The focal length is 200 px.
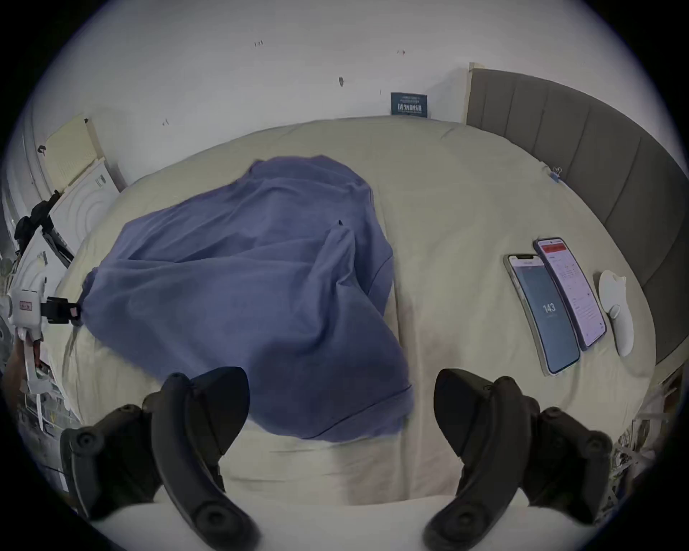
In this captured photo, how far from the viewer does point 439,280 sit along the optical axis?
18.2 cm

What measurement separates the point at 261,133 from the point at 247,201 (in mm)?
715

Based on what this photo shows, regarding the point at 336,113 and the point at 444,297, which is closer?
the point at 444,297

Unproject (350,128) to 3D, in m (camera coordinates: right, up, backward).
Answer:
(0.018, 0.475, -0.548)

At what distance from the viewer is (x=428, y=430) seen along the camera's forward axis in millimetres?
110

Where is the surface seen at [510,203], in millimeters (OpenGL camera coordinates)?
(270, 118, -246)

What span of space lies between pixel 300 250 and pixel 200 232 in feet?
0.691

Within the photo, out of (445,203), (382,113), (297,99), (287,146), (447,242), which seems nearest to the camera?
(447,242)

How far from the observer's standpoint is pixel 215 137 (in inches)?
29.80

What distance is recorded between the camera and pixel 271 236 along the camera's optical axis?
0.798ft

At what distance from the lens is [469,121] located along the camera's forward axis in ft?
2.050

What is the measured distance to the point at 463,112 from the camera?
0.655 meters

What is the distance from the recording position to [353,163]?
0.345 metres

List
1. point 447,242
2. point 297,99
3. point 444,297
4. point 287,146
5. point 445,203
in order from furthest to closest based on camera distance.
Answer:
point 297,99 → point 287,146 → point 445,203 → point 447,242 → point 444,297

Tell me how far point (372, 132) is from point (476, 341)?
588 mm

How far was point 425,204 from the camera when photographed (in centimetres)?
25.1

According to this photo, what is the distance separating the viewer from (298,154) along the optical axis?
410 millimetres

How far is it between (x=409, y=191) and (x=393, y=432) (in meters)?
0.289

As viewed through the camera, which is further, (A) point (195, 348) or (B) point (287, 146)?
(B) point (287, 146)

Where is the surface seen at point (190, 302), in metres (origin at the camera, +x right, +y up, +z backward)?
(-0.199, -0.034, -0.213)

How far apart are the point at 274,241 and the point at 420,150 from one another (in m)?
0.370

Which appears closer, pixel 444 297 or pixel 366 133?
pixel 444 297

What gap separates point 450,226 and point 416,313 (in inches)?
5.12
